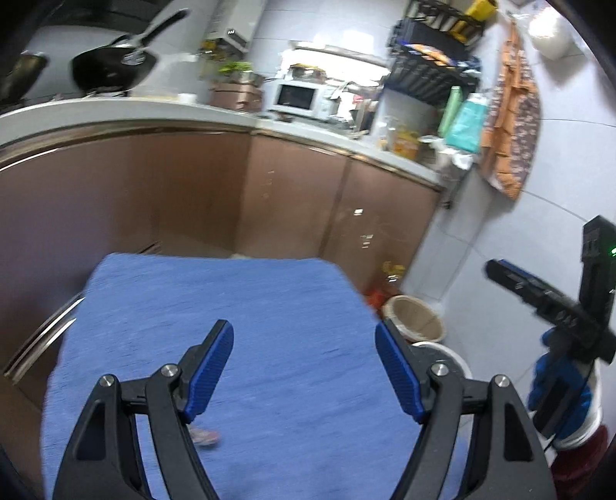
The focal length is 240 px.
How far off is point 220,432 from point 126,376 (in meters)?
0.15

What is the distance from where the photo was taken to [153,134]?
0.42 meters

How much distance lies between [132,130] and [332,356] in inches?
23.94

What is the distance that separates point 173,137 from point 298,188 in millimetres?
652

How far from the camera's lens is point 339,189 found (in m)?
1.03

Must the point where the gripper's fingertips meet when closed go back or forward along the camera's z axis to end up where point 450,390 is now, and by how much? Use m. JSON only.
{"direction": "back", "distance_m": 0.072}

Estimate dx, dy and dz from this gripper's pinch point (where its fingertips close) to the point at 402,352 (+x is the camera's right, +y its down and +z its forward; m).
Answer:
(0.039, 0.002, -0.048)

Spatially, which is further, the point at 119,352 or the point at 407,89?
the point at 407,89

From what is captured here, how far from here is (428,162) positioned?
1.25 m

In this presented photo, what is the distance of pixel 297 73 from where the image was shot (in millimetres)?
1265

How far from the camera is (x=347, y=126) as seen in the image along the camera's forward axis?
1310 millimetres

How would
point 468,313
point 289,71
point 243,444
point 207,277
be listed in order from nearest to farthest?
1. point 243,444
2. point 207,277
3. point 468,313
4. point 289,71

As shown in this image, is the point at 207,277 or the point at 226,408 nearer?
the point at 226,408

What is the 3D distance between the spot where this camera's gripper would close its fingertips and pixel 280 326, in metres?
0.29

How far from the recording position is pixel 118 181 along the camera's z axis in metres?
0.38

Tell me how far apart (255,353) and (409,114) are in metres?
1.61

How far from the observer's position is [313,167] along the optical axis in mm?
1009

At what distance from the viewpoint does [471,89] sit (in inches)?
25.24

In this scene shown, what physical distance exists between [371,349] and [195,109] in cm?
72.9

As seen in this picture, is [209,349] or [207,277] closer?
[209,349]

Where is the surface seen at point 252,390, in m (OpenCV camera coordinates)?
(-0.072, 0.183, 0.286)

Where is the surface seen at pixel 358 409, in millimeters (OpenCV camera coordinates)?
(80, 223, 291)

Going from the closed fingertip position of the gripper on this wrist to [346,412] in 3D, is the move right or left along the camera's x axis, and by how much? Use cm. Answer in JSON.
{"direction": "right", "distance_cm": 6.1}

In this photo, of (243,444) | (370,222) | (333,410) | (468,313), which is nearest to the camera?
(243,444)

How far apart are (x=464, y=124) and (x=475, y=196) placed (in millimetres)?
289

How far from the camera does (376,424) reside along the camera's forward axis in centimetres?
27.0

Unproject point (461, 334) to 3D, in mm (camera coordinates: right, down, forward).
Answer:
(601, 291, 723)
